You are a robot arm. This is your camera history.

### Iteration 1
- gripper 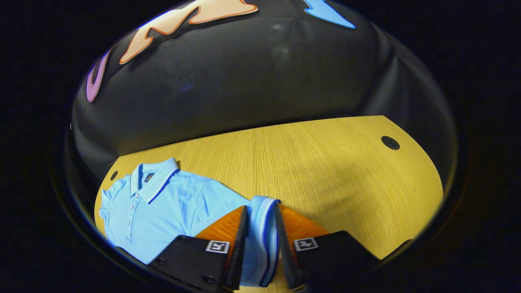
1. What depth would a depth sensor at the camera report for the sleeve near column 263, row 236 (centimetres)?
Depth: 10.0 cm.
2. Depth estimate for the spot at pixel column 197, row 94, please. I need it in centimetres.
Close to 22.9 cm.
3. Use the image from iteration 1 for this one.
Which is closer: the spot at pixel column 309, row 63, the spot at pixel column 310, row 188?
The spot at pixel column 310, row 188, it seems.

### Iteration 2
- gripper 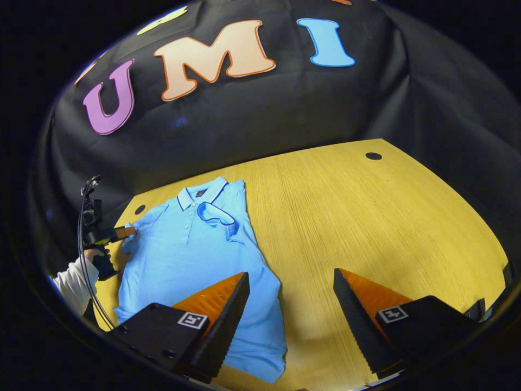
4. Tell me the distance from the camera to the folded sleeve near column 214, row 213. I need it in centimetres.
It's 38.5 cm away.
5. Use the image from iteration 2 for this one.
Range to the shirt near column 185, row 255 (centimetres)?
About 31.9 cm.

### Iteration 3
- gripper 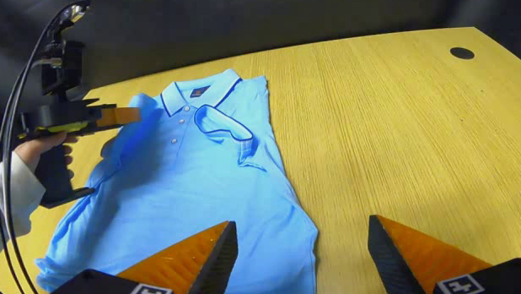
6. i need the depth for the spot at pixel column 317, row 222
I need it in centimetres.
I'd estimate 26.5 cm.
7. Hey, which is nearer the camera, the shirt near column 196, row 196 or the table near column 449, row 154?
The table, by the look of it.
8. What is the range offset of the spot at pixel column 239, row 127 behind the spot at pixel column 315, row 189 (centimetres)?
by 7.4 cm
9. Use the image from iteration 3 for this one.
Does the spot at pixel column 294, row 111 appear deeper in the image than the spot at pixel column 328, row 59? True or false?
False
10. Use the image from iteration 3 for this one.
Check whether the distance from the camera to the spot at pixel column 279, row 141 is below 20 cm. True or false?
False
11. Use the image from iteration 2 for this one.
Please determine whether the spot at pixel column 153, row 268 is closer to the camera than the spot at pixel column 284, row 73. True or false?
True
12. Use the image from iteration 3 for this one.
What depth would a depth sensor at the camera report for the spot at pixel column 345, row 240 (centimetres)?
About 24.3 cm from the camera.
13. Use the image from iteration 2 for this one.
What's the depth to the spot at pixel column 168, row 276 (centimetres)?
It's about 28.5 cm away.
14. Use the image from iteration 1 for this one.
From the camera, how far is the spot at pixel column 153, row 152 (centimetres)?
Maybe 28.9 cm.
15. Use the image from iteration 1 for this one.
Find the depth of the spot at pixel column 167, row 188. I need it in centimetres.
Approximately 18.6 cm.
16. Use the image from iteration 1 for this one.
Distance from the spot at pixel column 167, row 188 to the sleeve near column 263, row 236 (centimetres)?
It comes to 19.7 cm.
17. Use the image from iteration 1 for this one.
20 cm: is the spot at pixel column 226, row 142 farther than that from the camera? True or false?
True
